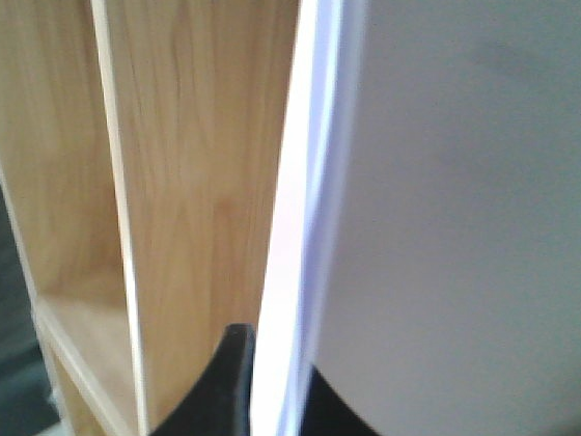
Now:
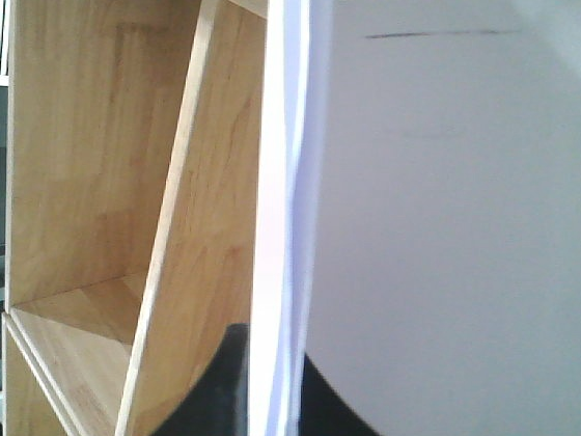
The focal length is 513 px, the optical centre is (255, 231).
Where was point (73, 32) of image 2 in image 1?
out of view
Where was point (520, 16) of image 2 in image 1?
out of view
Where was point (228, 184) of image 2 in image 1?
[190, 121]
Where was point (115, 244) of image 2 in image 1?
hidden
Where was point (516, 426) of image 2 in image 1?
out of view
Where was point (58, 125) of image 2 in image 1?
[34, 93]
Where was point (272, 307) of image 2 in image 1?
moved
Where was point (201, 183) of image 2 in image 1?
[151, 124]
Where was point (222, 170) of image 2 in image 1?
[175, 104]
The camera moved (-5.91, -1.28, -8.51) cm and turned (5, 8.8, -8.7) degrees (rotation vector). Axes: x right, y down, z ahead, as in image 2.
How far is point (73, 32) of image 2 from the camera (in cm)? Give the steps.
Match in image 1: out of view, so can't triangulate
Estimated depth ≈ 53.6 cm
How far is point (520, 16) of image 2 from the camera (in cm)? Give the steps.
Match in image 1: out of view, so can't triangulate
Estimated depth ≈ 24.9 cm
